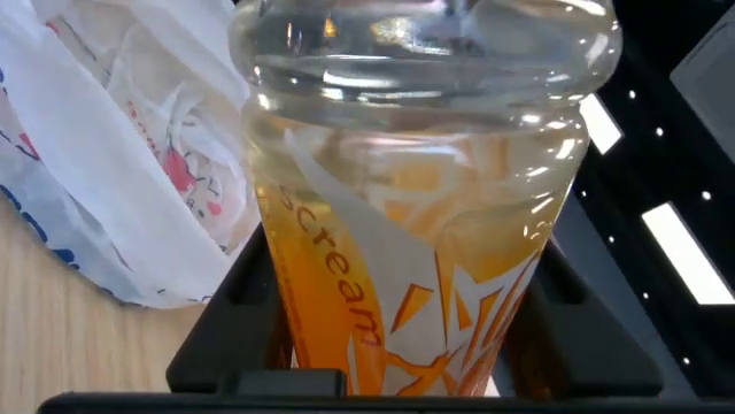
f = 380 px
Estimate how far from the lens the surface at (200,228) is.
(A) 21.4cm (B) 48.2cm (C) 32.2cm
=> A
Seen from the camera, which is farther off, the surface at (43,270) or the surface at (443,350)?
(A) the surface at (43,270) (B) the surface at (443,350)
=> A
Can you tell me which is farther away, the surface at (296,243) or the surface at (93,324)?
(A) the surface at (296,243) (B) the surface at (93,324)
=> B
i need the depth for the surface at (55,159)
(A) 4.0cm (B) 10.5cm (C) 17.0cm (D) 6.5cm
=> C
depth from camera for the surface at (23,94)
(A) 16.1cm (B) 27.0cm (C) 45.4cm (D) 76.3cm
=> A
Please compute the straight-line distance between the surface at (23,94) and the surface at (43,270).
(A) 5.1cm (B) 8.0cm
=> B
Give me the direct distance from the surface at (443,350) to the surface at (200,228).
(A) 31.0cm (B) 17.9cm
=> B
